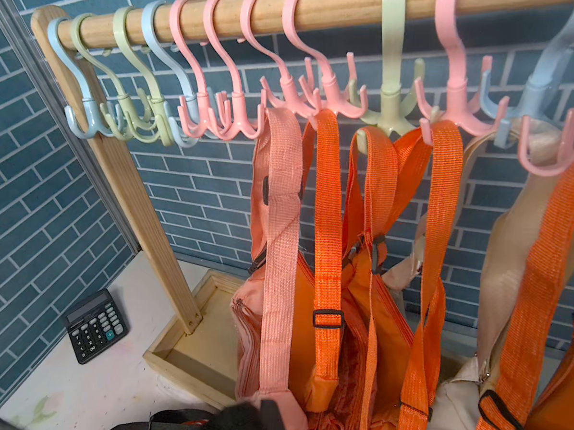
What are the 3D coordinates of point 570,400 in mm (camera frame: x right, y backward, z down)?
(321, -402, 200)

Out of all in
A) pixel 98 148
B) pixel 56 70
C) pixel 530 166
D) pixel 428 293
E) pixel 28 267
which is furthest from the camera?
pixel 28 267

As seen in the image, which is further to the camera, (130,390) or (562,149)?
(130,390)

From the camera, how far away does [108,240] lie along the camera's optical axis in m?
0.880

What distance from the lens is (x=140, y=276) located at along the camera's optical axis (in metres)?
0.839

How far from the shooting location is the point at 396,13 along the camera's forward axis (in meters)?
0.209

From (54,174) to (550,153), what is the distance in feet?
2.877

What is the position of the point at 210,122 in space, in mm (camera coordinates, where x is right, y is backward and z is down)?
(-79, -322, -86)

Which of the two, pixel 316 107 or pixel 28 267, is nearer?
pixel 316 107

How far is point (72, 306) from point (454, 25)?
0.869 metres

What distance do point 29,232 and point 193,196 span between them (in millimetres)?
385

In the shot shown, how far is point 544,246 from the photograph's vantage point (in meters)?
0.206

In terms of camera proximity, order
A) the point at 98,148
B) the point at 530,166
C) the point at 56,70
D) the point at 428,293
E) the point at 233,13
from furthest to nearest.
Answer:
the point at 98,148 > the point at 56,70 > the point at 428,293 > the point at 233,13 > the point at 530,166

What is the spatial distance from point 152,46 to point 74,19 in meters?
0.115

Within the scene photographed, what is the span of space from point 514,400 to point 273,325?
215mm

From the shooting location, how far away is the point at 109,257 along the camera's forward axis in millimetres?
891

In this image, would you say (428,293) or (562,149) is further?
(428,293)

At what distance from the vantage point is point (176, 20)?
26.6 cm

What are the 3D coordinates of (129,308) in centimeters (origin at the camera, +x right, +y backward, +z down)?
(-39.7, -76.3, 22.1)

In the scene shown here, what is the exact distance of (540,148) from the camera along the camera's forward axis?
233 mm

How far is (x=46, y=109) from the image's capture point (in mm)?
687

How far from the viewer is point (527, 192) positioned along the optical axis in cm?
26.8

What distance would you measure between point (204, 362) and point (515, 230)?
56.7 cm
